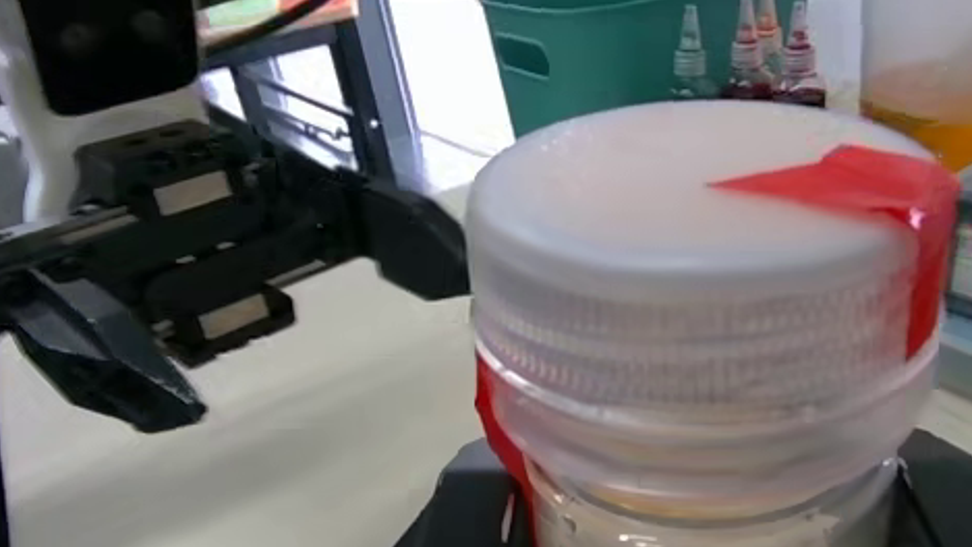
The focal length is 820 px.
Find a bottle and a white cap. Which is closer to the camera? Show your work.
Bottle: pixel (693, 83), depth: about 58.4 cm
White cap: pixel (687, 336), depth: about 5.6 cm
Depths: 5.6 < 58.4
Closer: white cap
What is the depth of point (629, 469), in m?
0.06
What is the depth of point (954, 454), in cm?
7.5
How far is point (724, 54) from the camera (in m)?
0.60
